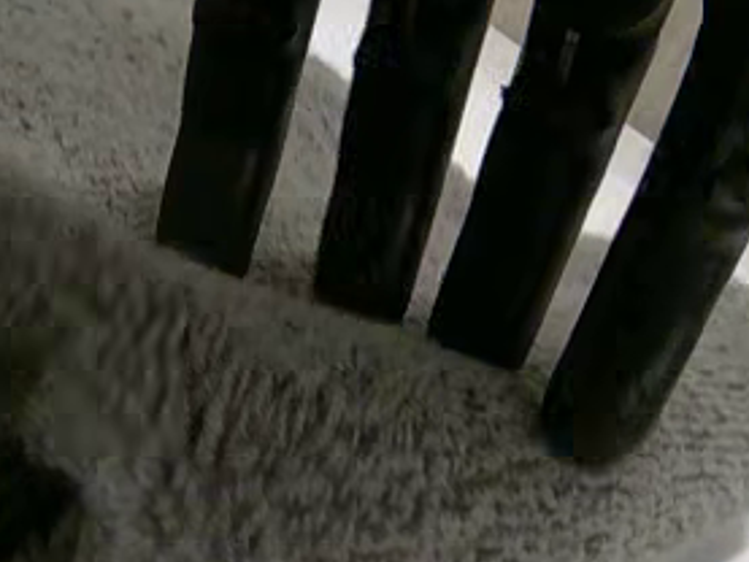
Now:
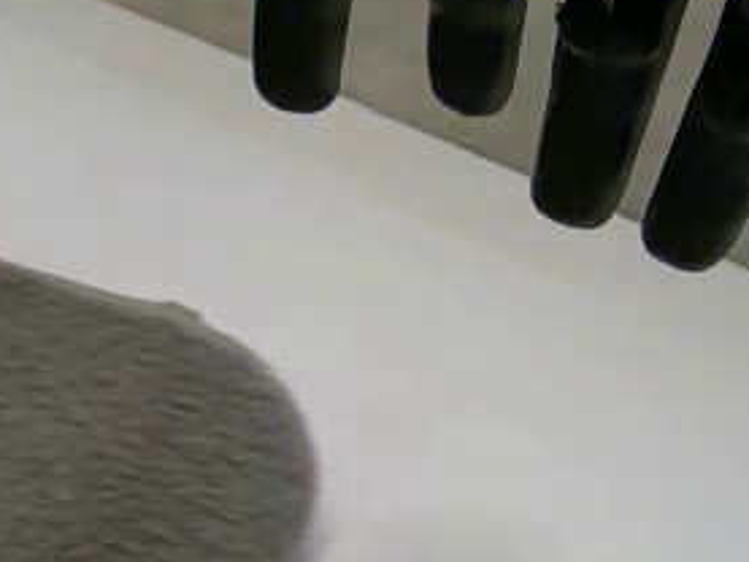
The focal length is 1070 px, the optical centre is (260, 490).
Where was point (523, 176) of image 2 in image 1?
hidden
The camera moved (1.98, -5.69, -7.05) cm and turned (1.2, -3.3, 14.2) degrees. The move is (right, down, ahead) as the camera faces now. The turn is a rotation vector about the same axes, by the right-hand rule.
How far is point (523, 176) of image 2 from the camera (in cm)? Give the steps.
Match in image 1: hidden, so can't triangulate
Depth by eye ~ 72.1 cm
